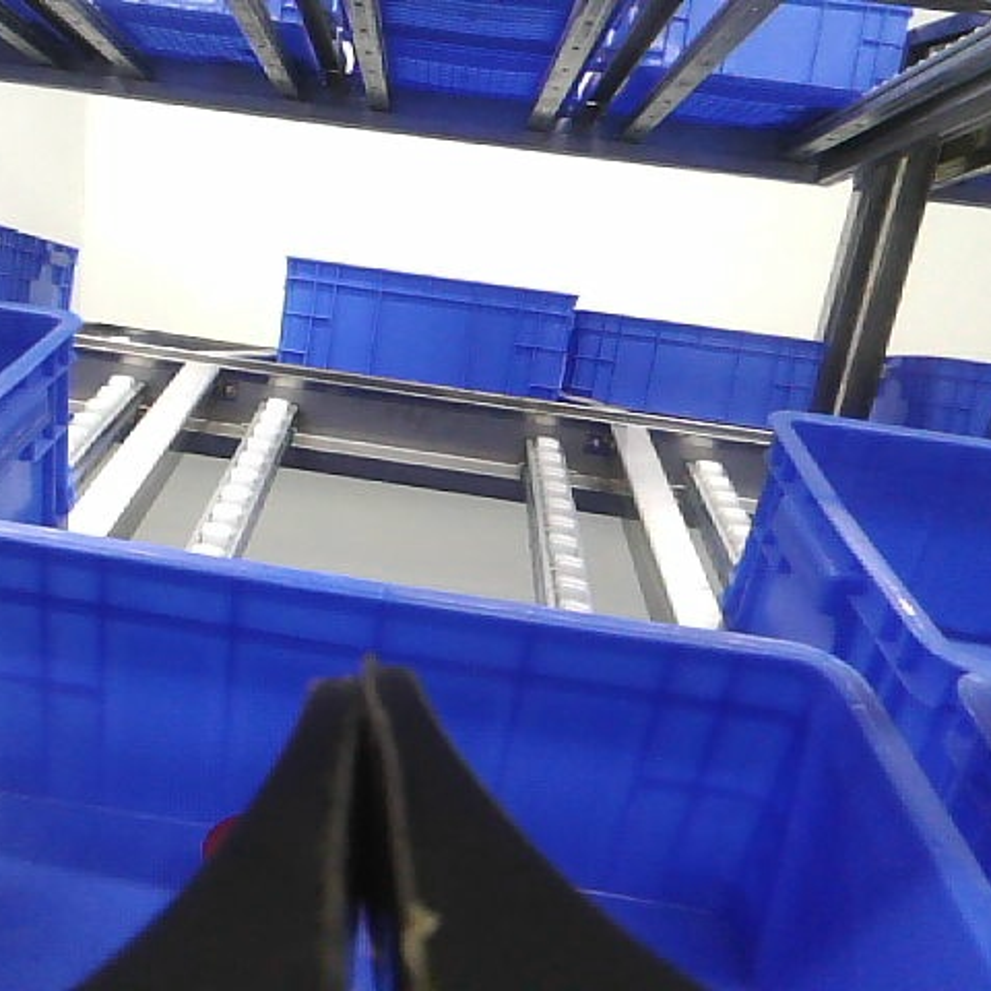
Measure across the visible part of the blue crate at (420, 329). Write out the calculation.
Physical span: about 39.0 cm
Opposite edges: (286, 310), (568, 348)
Span in the image = sqrt((568 - 286)^2 + (348 - 310)^2) = 285 px
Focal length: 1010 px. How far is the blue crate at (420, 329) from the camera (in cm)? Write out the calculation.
Depth = focal length * physical span / span in the image = 1010 * 39.0 / 285 = 138.2 cm
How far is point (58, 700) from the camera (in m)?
0.50
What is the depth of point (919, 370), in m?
1.67
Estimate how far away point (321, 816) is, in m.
0.08
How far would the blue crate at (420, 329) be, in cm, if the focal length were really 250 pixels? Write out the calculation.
Depth = focal length * physical span / span in the image = 250 * 39.0 / 285 = 34.2 cm
